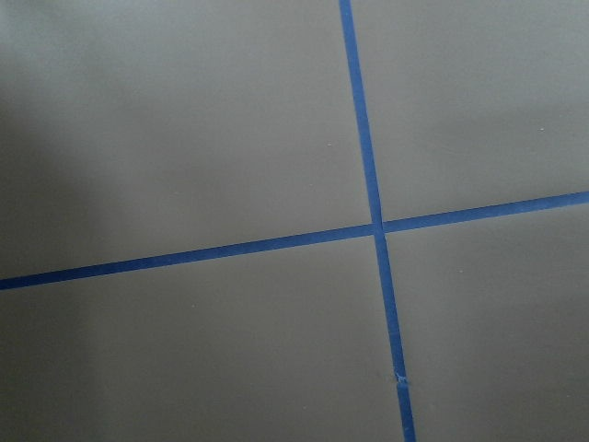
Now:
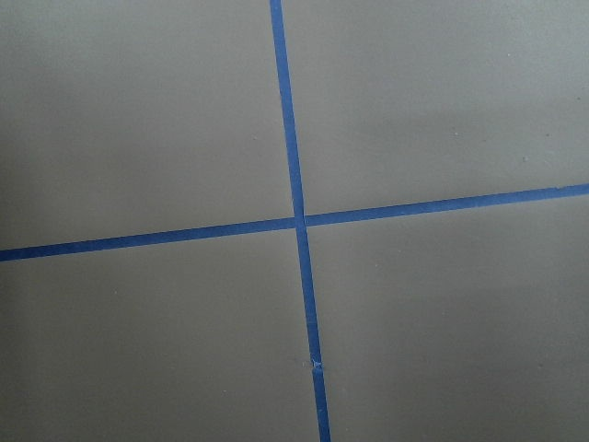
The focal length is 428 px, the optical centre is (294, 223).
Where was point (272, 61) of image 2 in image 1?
[344, 66]
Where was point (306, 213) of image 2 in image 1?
[385, 219]
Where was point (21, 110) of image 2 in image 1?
[100, 130]
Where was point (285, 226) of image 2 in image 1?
[363, 233]
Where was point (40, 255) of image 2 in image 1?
[120, 270]
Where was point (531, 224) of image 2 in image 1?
out of view
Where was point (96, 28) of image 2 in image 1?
[169, 46]
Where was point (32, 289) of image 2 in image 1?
[112, 305]
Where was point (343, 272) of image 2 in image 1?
[426, 279]
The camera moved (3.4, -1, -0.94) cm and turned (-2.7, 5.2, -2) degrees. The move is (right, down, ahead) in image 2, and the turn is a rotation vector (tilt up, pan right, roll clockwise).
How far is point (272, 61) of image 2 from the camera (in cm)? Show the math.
In image 1: (344, 66)
Lens distortion: small
With the camera's turn undone = (344, 66) rotated by (2.7, -5.2, 2) degrees = (311, 45)
Parallax in x = 311 − 272 = 39 px
Pixels from centre = 311 − 294 = 17 px
Depth = (focal length × move right − pixels from centre × move ahead) / parallax = (428 × 3.4 − 17 × (-0.94)) / 39 = (1455.2 − (-15.98)) / 39 = 1471.18 / 39 = 37.7 cm
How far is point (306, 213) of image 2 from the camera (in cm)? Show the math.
In image 1: (385, 219)
Lens distortion: small
With the camera's turn undone = (385, 219) rotated by (2.7, -5.2, 2) degrees = (346, 201)
Parallax in x = 346 − 306 = 40 px
Pixels from centre = 346 − 294 = 52 px
Depth = (focal length × move right − pixels from centre × move ahead) / parallax = (428 × 3.4 − 52 × (-0.94)) / 40 = (1455.2 − (-48.88)) / 40 = 1504.08 / 40 = 37.6 cm
